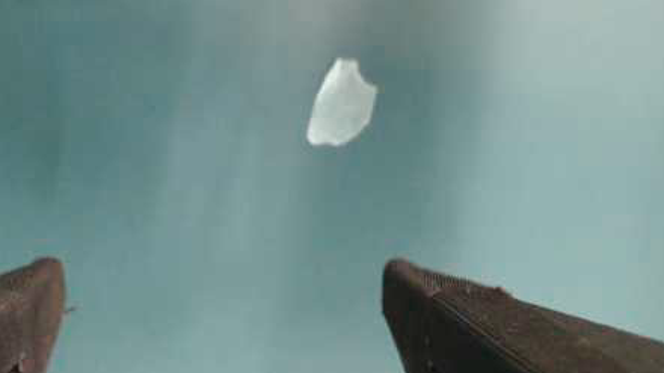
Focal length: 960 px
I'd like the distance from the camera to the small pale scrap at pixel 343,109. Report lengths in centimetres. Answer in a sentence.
The small pale scrap at pixel 343,109 has a depth from the camera of 19.3 cm.
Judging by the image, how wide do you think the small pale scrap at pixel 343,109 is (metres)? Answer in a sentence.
The estimated width of the small pale scrap at pixel 343,109 is 0.012 m.
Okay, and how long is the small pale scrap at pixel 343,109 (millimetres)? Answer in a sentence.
Physically, the small pale scrap at pixel 343,109 is about 17 mm in length.
